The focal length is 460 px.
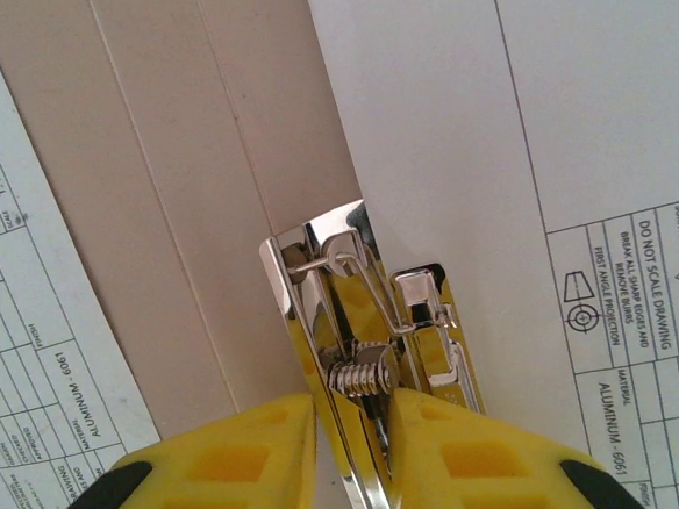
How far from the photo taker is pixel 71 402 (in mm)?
107

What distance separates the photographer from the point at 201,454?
7.0 centimetres

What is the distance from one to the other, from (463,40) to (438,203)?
0.029 m

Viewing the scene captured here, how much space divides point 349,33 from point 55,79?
0.060 m

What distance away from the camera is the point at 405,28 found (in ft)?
0.252

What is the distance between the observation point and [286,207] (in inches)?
3.54

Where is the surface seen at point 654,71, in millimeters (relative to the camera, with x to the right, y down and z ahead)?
(52, -30, 72)

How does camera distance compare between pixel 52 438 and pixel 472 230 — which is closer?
pixel 472 230

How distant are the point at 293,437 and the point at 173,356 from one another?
0.040 m

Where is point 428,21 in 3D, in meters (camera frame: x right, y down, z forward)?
(0.015, -0.040, 0.076)

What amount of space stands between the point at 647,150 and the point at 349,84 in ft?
0.173

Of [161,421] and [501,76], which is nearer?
[501,76]

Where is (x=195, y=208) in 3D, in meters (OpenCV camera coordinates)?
(-0.029, -0.009, 0.092)

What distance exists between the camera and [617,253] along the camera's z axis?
0.080m

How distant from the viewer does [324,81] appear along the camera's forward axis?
84 mm

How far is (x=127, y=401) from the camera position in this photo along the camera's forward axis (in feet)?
0.340

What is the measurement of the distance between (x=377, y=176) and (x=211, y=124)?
34 mm

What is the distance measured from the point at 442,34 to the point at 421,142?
1.8cm

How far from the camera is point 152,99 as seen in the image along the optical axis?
0.088 m

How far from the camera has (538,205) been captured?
81mm

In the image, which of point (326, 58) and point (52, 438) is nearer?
point (326, 58)
